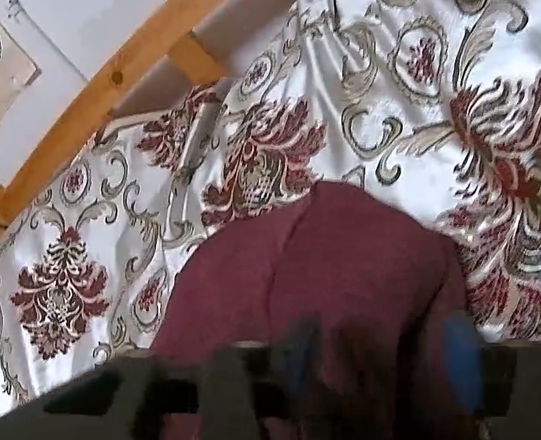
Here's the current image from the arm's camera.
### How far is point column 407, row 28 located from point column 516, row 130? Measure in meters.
0.185 m

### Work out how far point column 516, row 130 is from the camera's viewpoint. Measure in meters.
0.227 m

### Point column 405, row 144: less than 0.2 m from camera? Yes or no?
No

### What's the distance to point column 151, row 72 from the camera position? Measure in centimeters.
72.2 cm

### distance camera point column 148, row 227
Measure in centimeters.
62.3 cm

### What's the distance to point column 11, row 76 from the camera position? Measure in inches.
31.4 in

